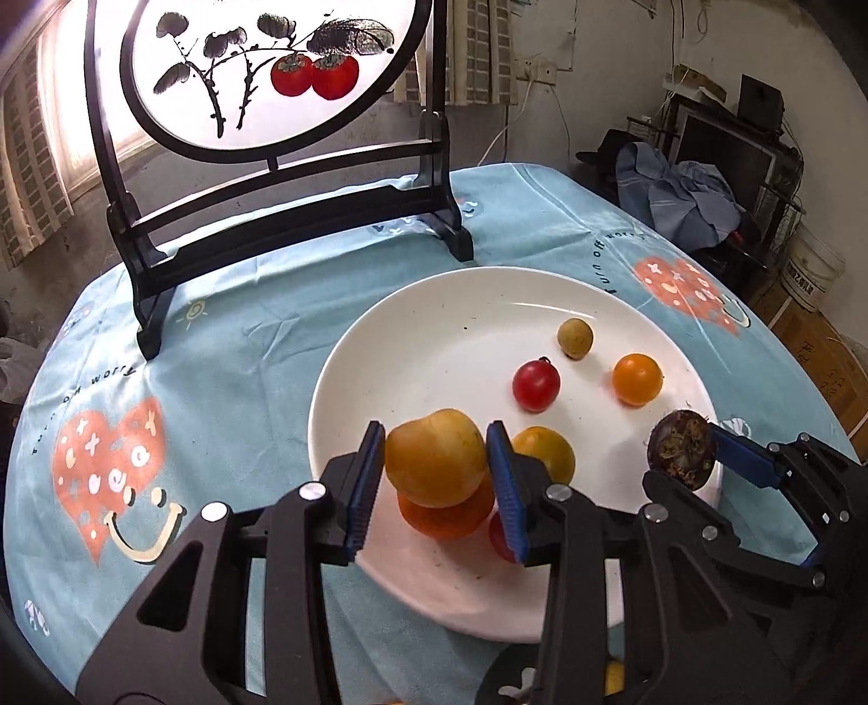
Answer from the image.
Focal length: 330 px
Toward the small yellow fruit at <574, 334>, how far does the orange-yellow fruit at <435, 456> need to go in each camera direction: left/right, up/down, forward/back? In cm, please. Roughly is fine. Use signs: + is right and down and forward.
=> (+10, -5, +11)
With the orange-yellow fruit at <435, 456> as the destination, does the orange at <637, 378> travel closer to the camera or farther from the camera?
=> closer
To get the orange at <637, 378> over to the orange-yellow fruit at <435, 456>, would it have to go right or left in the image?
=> left
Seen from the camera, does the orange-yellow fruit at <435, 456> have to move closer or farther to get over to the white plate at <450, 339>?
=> farther
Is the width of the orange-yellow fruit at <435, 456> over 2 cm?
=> yep
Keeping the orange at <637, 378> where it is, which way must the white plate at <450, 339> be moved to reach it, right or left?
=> right
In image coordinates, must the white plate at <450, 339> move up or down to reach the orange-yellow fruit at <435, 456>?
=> down
